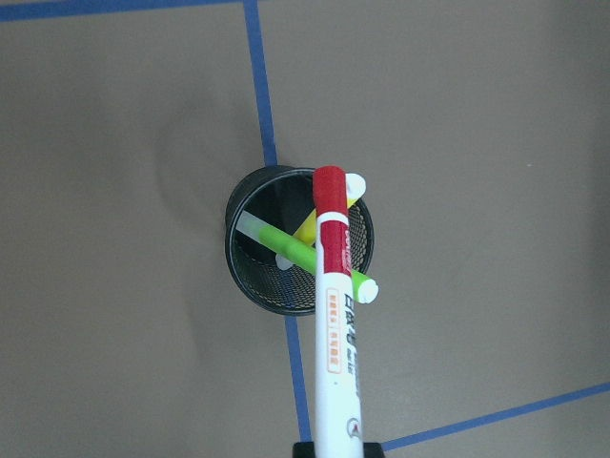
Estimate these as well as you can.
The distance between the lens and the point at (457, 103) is 365 millimeters.
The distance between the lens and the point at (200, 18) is 313 millimeters.
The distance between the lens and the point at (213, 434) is 381 millimeters.
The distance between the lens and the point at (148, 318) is 349 millimeters.
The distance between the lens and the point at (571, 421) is 459 millimeters.
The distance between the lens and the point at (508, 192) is 391 millimeters.
